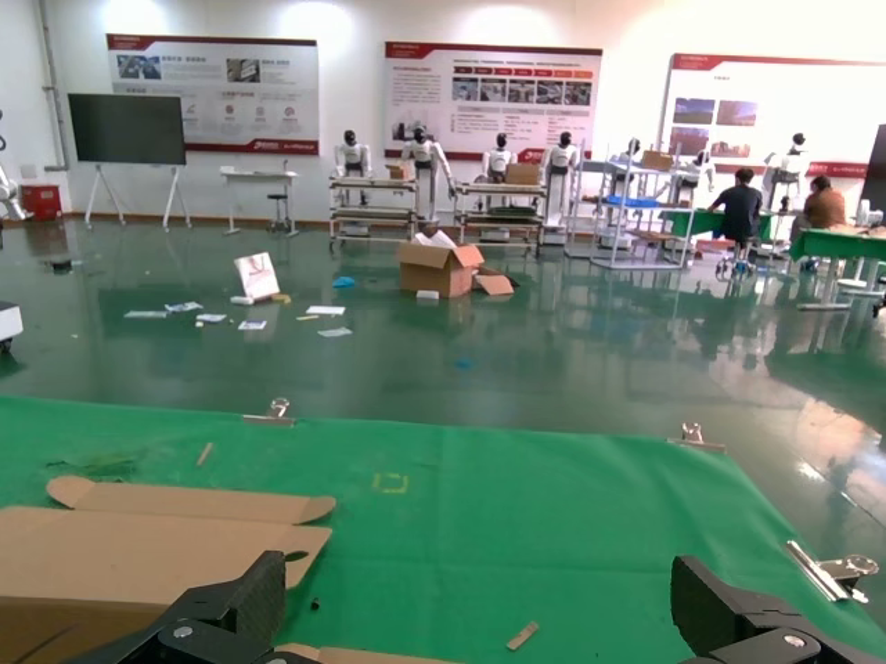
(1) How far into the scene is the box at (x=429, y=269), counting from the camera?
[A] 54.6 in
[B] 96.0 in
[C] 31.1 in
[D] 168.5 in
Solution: [D]
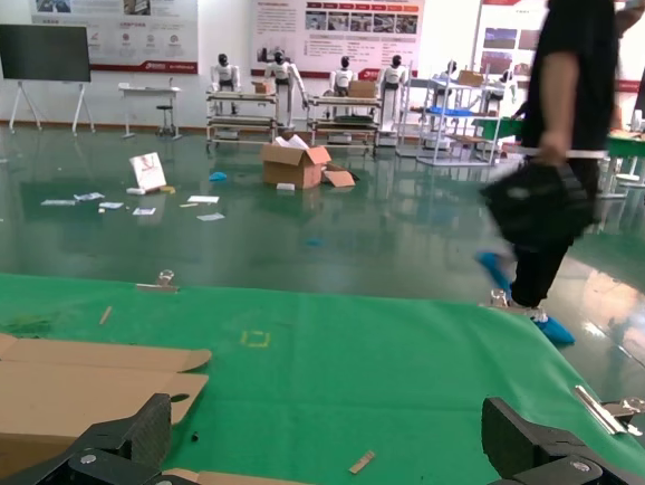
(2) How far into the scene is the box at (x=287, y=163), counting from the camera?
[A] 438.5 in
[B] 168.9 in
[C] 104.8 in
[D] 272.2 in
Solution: [B]
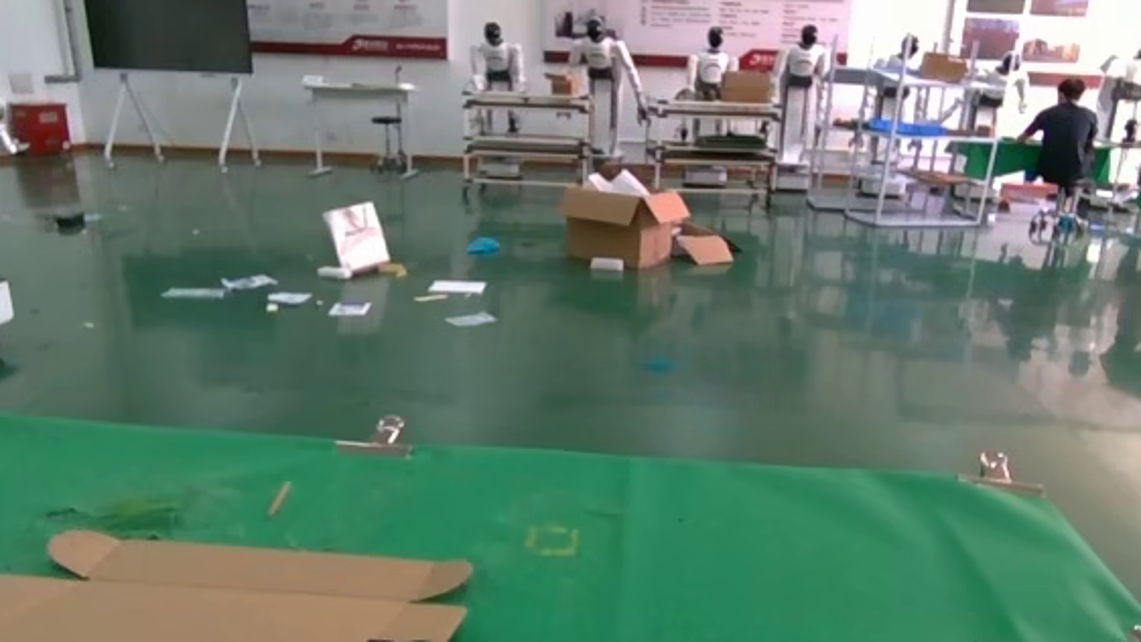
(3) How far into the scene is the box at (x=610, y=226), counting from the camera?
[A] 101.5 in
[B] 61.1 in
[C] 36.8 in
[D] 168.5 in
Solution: [D]
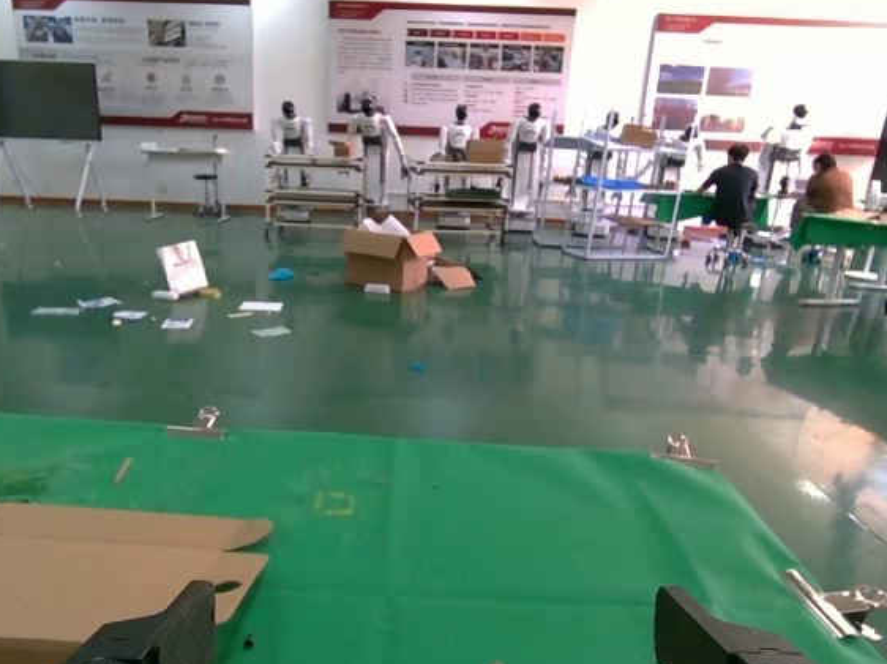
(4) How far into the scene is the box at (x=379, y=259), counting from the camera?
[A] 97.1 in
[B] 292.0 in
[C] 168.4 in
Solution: [C]
